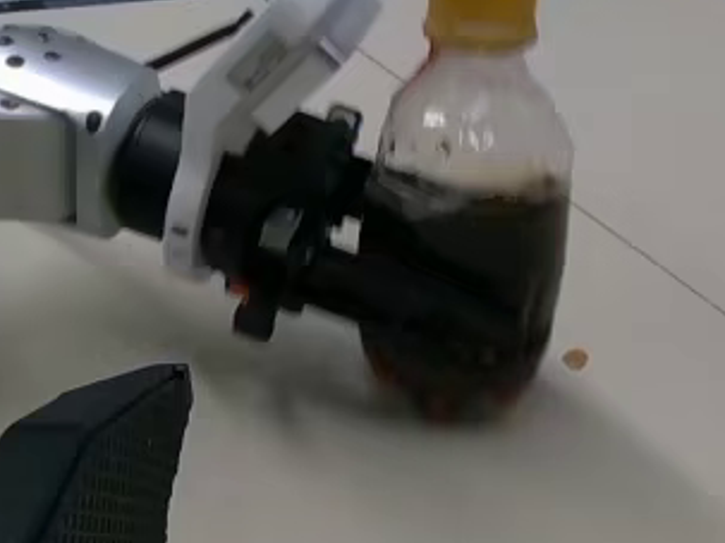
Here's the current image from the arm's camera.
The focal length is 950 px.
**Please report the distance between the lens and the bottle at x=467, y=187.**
Its depth is about 29 cm.

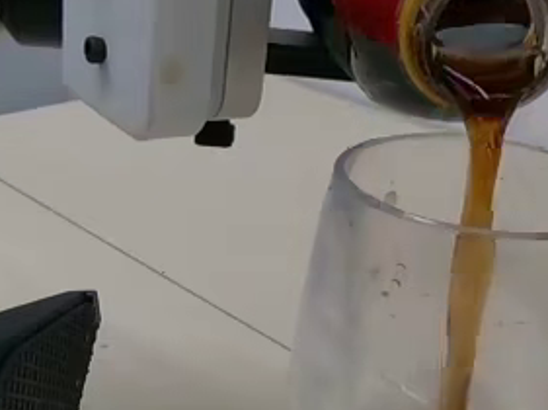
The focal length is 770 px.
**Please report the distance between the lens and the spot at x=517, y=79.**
Its depth is about 16 cm.

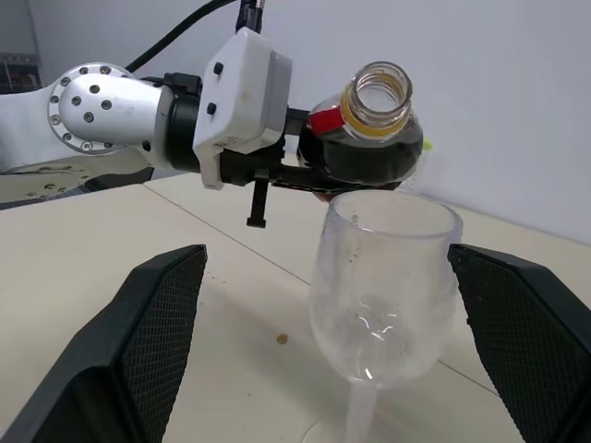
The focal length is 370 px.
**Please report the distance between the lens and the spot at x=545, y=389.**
Its depth is about 6 cm.

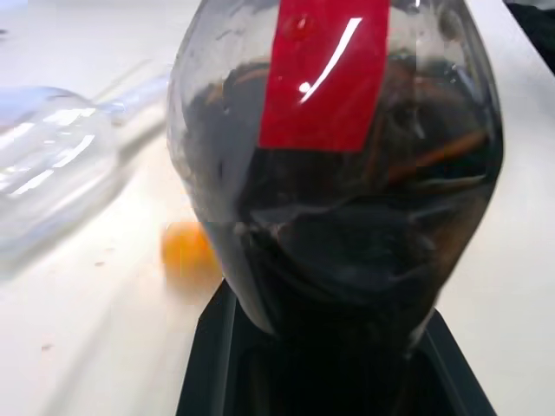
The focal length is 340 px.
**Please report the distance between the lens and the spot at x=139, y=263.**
Its depth is about 18 cm.

